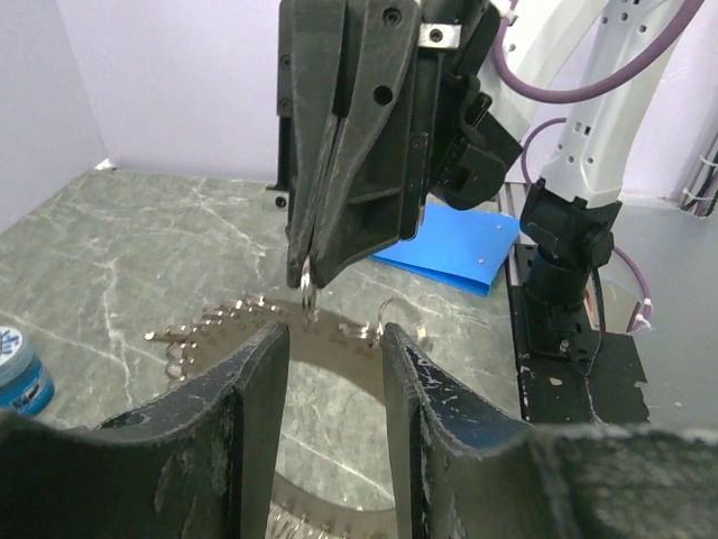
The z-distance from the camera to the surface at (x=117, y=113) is 845 millimeters.
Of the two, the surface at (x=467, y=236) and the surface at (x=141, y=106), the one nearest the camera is the surface at (x=467, y=236).
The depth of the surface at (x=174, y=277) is 607 millimeters.
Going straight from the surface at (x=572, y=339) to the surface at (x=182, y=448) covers 517 millimeters.
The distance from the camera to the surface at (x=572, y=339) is 511 millimeters.
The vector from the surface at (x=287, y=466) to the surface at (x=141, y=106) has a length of 689 millimeters.
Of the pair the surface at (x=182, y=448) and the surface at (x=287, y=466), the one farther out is the surface at (x=287, y=466).
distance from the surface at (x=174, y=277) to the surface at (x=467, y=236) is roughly 383 millimeters
